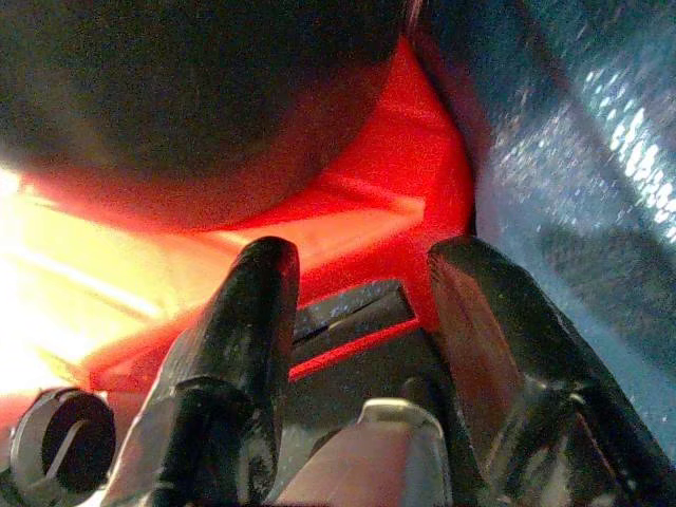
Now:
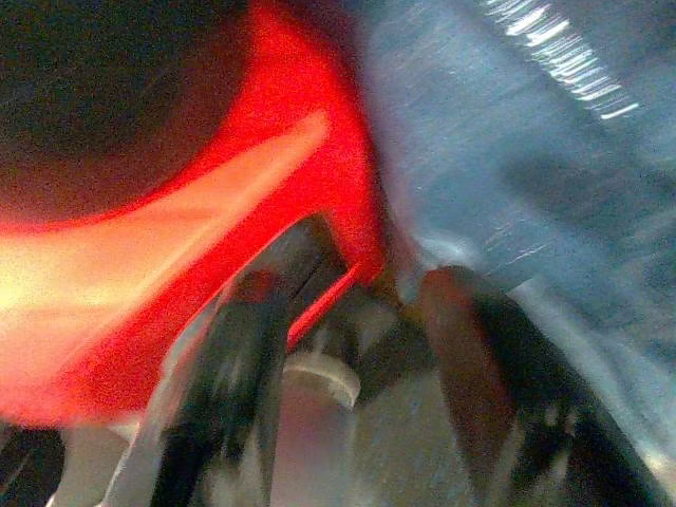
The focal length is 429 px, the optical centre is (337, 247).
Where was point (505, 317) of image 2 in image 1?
on the gripper
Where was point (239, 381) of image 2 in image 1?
on the gripper
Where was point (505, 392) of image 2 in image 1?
on the gripper
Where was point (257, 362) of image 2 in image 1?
on the gripper
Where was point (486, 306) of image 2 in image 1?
on the gripper
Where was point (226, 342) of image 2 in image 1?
on the gripper
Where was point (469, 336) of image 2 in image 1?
on the gripper
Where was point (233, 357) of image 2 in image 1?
on the gripper
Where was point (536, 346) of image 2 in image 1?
on the gripper
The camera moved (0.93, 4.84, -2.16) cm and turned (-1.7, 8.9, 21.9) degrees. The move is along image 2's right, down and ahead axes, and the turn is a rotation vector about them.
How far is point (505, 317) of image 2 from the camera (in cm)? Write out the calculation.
Match in image 1: it moves with the camera, so can't triangulate
Depth by eye ~ 7.1 cm
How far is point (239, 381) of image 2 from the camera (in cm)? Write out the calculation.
Match in image 1: it moves with the camera, so can't triangulate
Depth by eye ~ 6.2 cm
